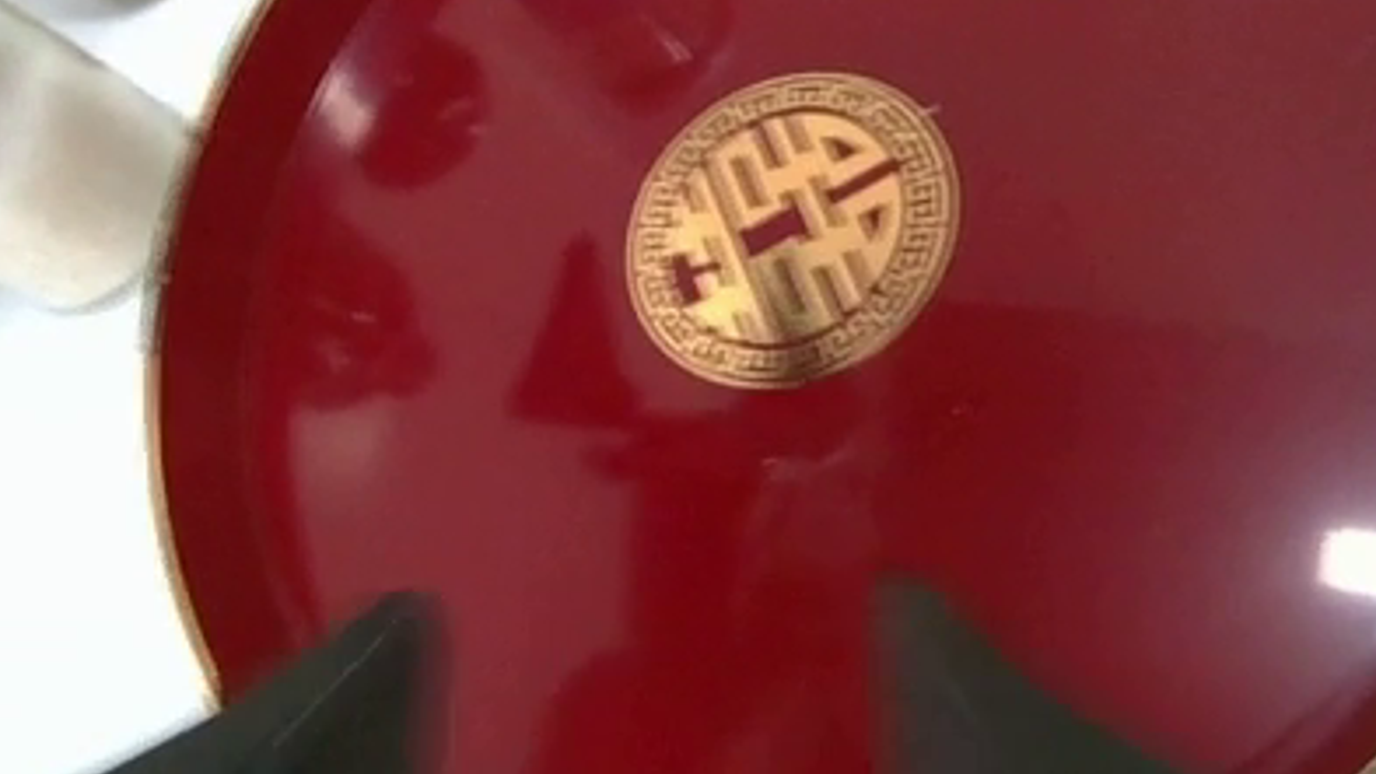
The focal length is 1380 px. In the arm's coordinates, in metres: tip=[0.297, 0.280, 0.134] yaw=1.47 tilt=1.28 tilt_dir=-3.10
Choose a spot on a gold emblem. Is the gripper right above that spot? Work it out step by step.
Gold emblem: pixel (800, 211)
Going straight down, the gripper lands at: (941, 750)
Gap right in the image ≈ -0.019 m
Gap up in the image ≈ 0.111 m
Image right, in the arm's axes = (cos(yaw), sin(yaw)) = (cos(1.47), sin(1.47)) = (0.101, 0.995)
Image up, in the arm's axes = (-sin(yaw), cos(yaw)) = (-0.995, 0.101)
Move = gap right × image right + gap up × image up = -0.019 × (0.101, 0.995) + 0.111 × (-0.995, 0.101) = (-0.112, -0.008) m
New position = tip + move = (0.297, 0.280) + (-0.112, -0.008) = (0.185, 0.272) m
Distance to move = √((-0.112)² + (-0.008)²) = 0.112 m
Lined up (within 0.02 m)? 0.112 ≥ 0.02, so no
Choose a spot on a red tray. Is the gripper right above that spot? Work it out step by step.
Red tray: pixel (985, 89)
Going straight down, the gripper lands at: (941, 750)
Gap right in the image ≈ 0.020 m
Gap up in the image ≈ 0.128 m
Image right, in the arm's axes = (cos(yaw), sin(yaw)) = (cos(1.47), sin(1.47)) = (0.101, 0.995)
Image up, in the arm's axes = (-sin(yaw), cos(yaw)) = (-0.995, 0.101)
Move = gap right × image right + gap up × image up = 0.020 × (0.101, 0.995) + 0.128 × (-0.995, 0.101) = (-0.125, 0.033) m
New position = tip + move = (0.297, 0.280) + (-0.125, 0.033) = (0.172, 0.313) m
Distance to move = √((-0.125)² + 0.033²) = 0.129 m
Lined up (within 0.02 m)? 0.129 ≥ 0.02, so no
